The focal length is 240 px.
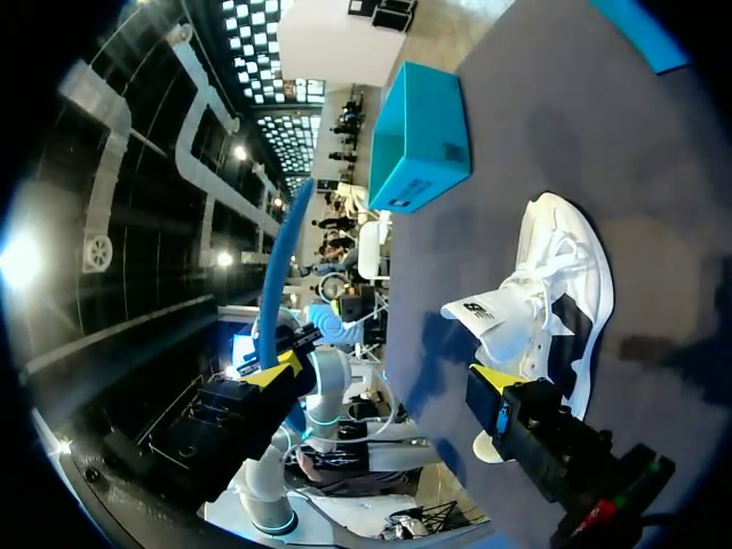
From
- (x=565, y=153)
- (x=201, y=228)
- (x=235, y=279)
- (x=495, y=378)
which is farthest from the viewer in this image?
(x=235, y=279)

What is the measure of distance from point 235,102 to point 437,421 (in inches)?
333.18

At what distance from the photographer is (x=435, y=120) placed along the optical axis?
1.298 feet

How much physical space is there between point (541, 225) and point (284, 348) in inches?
13.77

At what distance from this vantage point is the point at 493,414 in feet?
0.248

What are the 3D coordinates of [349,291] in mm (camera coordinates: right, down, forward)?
(-433, 130, 3188)

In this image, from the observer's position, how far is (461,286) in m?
0.466

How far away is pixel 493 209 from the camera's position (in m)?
0.364

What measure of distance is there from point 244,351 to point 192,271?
16.563 ft

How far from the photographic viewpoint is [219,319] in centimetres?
613.6

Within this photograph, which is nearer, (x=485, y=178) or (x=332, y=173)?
(x=485, y=178)

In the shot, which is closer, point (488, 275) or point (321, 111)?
point (488, 275)

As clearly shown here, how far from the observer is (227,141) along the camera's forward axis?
17.175ft

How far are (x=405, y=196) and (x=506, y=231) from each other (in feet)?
1.030

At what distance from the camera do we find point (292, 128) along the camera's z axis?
6.233 meters

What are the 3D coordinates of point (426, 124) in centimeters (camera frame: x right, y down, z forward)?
(8.6, -30.6, 39.1)

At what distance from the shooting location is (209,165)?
486.4 cm

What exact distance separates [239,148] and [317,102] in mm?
2881

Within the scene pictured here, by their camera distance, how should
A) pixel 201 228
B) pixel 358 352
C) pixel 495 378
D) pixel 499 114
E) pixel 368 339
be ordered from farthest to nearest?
pixel 201 228, pixel 358 352, pixel 368 339, pixel 499 114, pixel 495 378

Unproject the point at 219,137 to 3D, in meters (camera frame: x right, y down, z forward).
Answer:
(-4.692, -4.135, 4.823)

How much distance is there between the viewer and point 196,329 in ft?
16.665

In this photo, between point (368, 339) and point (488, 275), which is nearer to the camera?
point (488, 275)

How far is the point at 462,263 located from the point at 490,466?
394 mm
